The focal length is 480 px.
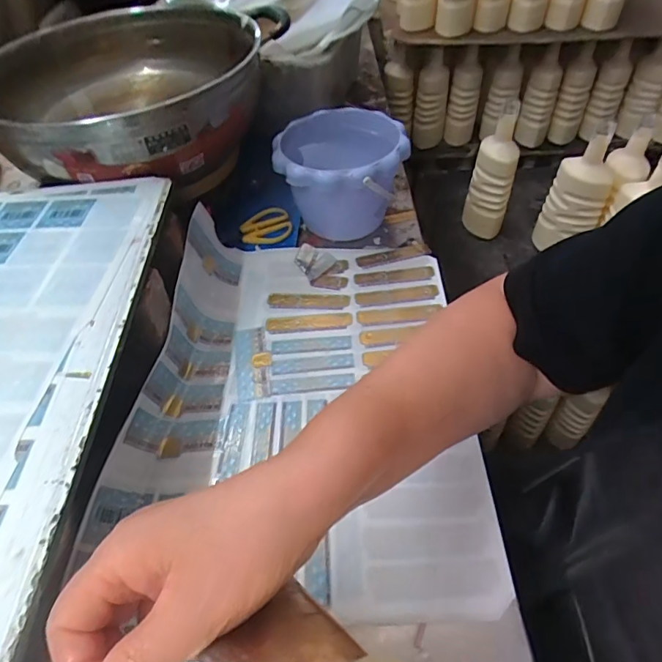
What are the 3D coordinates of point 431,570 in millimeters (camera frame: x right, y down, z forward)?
(75, 179, 362)

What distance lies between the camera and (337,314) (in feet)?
1.741

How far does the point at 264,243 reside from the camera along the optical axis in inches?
23.66

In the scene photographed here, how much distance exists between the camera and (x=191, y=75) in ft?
2.053

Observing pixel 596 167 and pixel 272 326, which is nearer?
pixel 272 326

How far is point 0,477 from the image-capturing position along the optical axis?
29.4cm

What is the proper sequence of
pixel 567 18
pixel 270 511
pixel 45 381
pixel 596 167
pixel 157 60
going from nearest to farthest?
pixel 270 511 → pixel 45 381 → pixel 157 60 → pixel 596 167 → pixel 567 18

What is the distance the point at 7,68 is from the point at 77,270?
0.315m

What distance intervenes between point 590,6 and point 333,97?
79.2 cm

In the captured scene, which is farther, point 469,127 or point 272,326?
point 469,127

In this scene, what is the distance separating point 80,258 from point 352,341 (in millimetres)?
263

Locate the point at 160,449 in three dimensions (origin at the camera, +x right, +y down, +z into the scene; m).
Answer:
(-0.153, 0.107, 0.435)

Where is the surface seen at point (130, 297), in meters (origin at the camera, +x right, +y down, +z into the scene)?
(-0.158, -0.026, 0.382)

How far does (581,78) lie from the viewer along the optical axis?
121.7cm

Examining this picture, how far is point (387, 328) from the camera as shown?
0.511m

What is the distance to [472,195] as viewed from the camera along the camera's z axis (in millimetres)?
947

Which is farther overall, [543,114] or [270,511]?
[543,114]

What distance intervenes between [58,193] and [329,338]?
0.309m

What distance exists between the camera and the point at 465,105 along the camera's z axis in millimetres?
1302

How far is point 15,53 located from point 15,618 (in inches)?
22.17

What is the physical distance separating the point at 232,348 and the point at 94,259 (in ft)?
0.529

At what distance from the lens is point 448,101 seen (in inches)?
49.86

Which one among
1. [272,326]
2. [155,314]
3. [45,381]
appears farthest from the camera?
[272,326]
